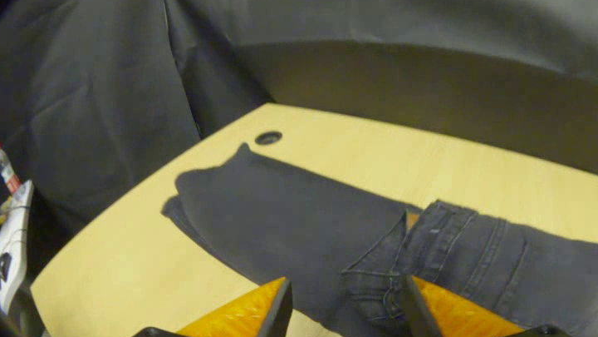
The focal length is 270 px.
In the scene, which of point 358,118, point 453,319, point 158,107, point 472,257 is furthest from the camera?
point 158,107

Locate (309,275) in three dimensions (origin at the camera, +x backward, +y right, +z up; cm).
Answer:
(-25.1, 0.7, -12.0)

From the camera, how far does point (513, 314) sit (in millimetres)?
146

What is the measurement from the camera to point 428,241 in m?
0.240

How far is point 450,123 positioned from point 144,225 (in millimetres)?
553

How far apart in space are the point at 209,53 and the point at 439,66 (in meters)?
0.573

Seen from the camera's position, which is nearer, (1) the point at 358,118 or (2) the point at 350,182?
(2) the point at 350,182

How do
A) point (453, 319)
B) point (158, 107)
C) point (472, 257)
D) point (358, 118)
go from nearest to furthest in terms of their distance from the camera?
point (453, 319) < point (472, 257) < point (358, 118) < point (158, 107)

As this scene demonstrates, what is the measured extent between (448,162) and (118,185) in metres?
0.934

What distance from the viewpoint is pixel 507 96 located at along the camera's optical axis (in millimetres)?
319

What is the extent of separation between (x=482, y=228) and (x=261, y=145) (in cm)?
41.2

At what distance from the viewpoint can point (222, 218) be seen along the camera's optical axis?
34.0 centimetres

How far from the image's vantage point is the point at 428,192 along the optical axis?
333mm

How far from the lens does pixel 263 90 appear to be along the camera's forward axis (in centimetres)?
66.0

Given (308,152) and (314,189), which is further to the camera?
(308,152)

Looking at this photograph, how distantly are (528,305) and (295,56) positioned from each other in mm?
584

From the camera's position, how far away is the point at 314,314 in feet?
0.699

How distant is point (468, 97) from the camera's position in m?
0.369

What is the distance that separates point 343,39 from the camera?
42.8cm

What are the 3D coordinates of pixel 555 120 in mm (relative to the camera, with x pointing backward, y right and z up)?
(-279, 404, 96)

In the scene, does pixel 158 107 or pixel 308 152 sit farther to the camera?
pixel 158 107

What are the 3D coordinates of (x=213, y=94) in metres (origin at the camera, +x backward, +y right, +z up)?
(-0.733, -0.257, 0.241)

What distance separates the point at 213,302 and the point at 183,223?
0.470 ft
